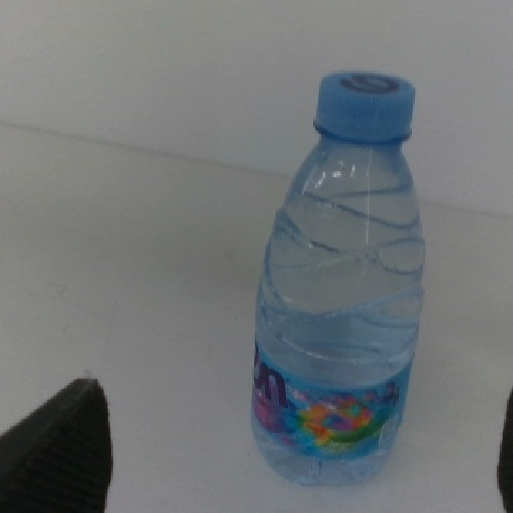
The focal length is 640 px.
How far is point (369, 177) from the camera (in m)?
0.207
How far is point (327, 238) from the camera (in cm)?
21.2
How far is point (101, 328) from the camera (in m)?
0.349
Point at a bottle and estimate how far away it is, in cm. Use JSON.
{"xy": [339, 294], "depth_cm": 21.5}
